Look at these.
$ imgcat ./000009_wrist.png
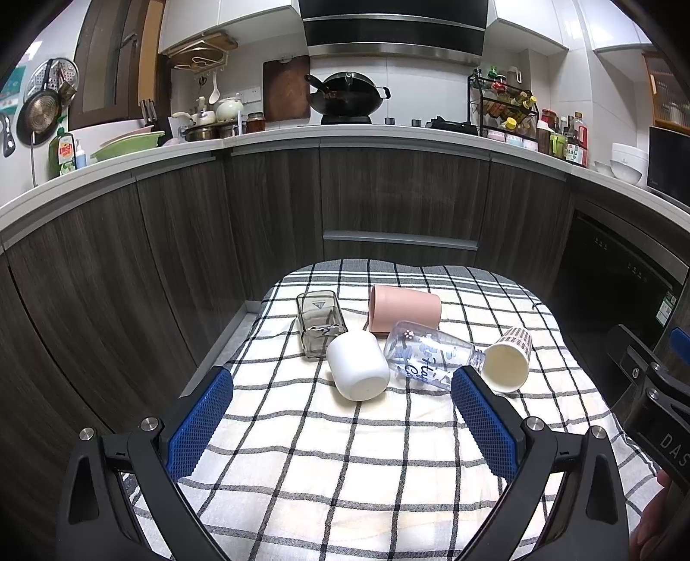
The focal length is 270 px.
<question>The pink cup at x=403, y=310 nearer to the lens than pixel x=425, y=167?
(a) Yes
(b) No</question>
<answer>a</answer>
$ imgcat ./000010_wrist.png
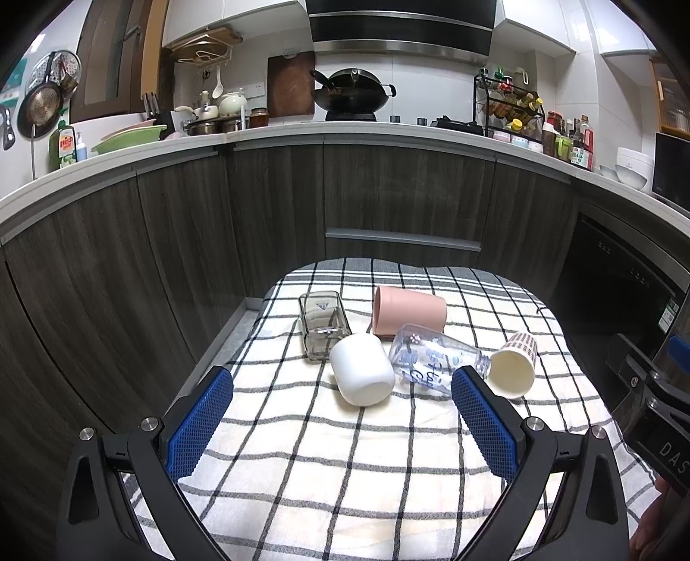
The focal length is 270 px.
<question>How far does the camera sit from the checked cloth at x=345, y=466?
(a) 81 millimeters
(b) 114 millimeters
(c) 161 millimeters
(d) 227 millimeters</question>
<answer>d</answer>
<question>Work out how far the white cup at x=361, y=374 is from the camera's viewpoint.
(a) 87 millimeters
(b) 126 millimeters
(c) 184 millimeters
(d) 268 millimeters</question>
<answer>d</answer>
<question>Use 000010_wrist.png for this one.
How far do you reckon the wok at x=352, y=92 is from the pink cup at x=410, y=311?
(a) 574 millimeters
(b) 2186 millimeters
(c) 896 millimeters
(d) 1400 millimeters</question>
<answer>c</answer>
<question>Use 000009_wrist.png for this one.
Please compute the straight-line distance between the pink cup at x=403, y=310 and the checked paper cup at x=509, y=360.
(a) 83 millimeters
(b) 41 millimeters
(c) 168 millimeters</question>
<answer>c</answer>
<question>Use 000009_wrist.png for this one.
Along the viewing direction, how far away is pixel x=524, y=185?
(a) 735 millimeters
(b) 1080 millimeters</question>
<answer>a</answer>
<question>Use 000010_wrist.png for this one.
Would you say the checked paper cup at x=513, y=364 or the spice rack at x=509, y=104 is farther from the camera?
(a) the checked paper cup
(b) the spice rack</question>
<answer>b</answer>
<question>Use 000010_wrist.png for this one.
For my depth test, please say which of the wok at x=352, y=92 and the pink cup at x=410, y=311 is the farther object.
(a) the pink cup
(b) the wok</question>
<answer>b</answer>
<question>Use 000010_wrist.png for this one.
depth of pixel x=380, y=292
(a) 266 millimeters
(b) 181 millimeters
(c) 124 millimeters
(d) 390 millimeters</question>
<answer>d</answer>
